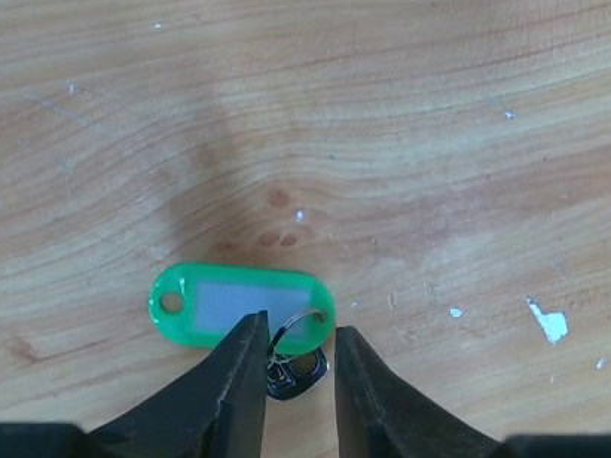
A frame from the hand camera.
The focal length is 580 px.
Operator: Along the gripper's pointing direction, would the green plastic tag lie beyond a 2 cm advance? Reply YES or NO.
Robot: NO
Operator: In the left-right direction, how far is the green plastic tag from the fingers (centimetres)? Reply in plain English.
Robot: 2.5 cm left, roughly.
